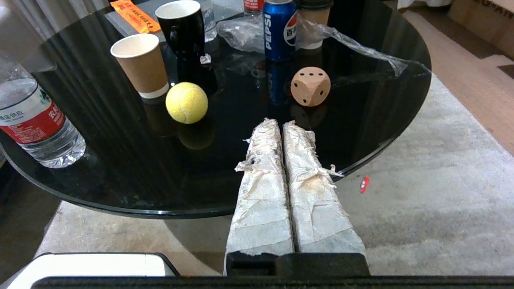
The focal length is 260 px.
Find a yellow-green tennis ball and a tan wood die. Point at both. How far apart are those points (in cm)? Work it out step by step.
Yellow-green tennis ball: at (187, 102), depth ≈ 39.6 cm
Tan wood die: at (310, 86), depth ≈ 41.5 cm
Gap in the image plane ≈ 19.5 cm
Depth gap = 41.5 - 39.6 = 1.9 cm
Straight-line distance = sqrt(gap in the image plane^2 + depth gap^2) = sqrt(19.5^2 + 1.9^2) = 19.6 cm
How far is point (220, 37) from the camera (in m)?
0.620
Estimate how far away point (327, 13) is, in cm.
53.1
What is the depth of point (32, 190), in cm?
91.0
